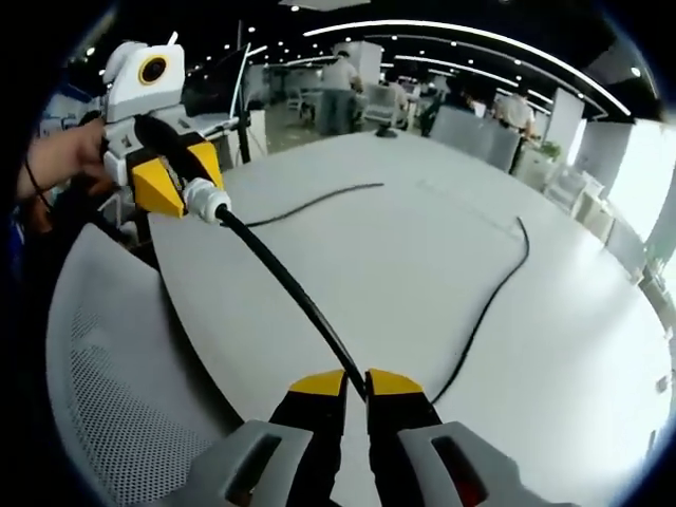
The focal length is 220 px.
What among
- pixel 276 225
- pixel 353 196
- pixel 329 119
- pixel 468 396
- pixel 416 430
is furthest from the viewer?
pixel 329 119

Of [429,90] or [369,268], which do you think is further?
[429,90]

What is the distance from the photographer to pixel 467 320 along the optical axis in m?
0.26

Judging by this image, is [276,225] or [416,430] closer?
[416,430]

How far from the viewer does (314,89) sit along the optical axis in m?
3.85

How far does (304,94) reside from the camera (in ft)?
11.88

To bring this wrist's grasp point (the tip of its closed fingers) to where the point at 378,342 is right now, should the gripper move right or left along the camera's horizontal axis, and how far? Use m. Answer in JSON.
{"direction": "right", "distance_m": 0.030}

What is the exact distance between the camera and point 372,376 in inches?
3.79

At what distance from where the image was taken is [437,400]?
0.616 ft

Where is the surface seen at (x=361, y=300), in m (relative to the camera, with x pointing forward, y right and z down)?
(0.276, 0.017, 0.047)

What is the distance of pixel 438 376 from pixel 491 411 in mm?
85

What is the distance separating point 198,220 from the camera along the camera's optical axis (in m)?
0.38

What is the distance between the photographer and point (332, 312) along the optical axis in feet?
0.86

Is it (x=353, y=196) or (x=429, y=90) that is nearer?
(x=353, y=196)

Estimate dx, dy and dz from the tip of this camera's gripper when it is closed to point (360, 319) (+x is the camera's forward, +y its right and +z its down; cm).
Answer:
(13.2, 1.1, 0.5)

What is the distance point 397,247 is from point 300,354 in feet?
0.72

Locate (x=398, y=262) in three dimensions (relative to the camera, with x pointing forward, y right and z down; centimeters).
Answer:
(32.8, 7.6, -0.1)

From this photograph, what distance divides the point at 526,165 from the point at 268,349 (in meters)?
3.51

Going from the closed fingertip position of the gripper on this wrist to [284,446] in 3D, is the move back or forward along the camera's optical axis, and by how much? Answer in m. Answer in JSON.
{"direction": "back", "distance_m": 0.081}

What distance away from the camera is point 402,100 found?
2.42 meters

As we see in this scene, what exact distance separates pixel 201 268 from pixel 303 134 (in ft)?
12.65

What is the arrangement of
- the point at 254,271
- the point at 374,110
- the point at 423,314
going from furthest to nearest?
the point at 374,110 > the point at 254,271 > the point at 423,314

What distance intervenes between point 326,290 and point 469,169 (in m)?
0.76

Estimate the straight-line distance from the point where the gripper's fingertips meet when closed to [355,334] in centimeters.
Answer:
11.9

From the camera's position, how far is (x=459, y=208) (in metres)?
0.47

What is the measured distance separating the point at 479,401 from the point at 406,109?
3.44 meters

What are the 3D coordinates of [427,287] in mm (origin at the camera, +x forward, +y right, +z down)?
(296, 110, 34)
